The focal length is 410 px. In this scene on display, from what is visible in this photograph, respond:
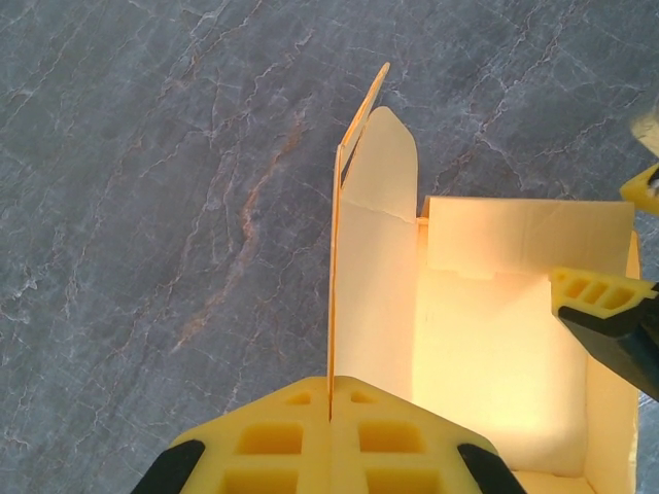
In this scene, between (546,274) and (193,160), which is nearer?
(546,274)

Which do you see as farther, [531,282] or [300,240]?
[300,240]

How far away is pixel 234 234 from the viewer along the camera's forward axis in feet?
0.876

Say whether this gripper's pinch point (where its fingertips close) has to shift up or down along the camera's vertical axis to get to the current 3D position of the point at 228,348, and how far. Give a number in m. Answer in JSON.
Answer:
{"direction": "down", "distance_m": 0.031}

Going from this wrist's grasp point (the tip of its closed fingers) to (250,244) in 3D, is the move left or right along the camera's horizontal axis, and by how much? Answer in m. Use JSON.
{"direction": "left", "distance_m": 0.049}

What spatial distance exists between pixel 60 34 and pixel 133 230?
152mm

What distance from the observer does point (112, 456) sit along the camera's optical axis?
0.902 feet

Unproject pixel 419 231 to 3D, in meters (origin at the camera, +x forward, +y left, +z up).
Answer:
(0.234, -0.055, 0.010)

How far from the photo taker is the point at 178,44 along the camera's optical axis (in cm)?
27.5

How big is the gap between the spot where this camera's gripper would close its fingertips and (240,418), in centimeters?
2.7

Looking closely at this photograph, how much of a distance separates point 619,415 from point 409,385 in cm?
10.5

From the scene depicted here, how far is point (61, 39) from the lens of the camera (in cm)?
28.7

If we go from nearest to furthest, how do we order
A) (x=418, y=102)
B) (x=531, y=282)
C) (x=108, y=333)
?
(x=531, y=282)
(x=418, y=102)
(x=108, y=333)

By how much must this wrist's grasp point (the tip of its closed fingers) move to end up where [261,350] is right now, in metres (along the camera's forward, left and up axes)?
(0.170, 0.042, -0.032)

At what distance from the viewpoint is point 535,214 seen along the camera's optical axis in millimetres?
193

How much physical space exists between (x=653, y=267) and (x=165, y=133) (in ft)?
1.037

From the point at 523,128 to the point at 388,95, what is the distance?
8.5 centimetres

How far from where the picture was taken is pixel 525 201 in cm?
19.4

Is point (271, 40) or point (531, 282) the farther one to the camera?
point (271, 40)

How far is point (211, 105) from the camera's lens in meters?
0.271

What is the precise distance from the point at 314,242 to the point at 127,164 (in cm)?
14.2

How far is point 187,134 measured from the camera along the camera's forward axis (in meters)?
0.273

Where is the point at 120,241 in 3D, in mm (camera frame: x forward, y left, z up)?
(277, 140, 5)

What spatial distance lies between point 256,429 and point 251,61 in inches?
10.00

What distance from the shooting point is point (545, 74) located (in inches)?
9.62

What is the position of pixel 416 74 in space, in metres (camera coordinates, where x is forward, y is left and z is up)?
(0.254, -0.058, 0.109)

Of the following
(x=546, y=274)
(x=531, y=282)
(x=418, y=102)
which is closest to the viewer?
(x=546, y=274)
